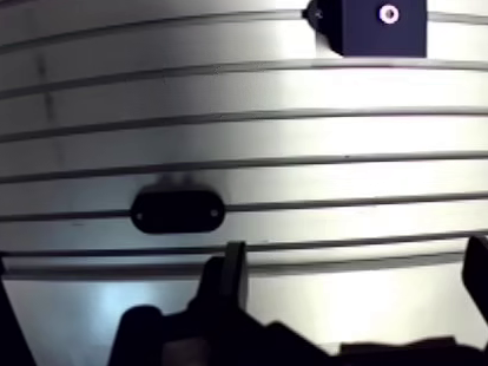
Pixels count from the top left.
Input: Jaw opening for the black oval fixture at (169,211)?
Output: roughly 0.044 meters
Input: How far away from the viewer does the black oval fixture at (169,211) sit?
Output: roughly 0.474 meters
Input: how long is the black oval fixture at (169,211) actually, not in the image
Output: roughly 0.103 meters
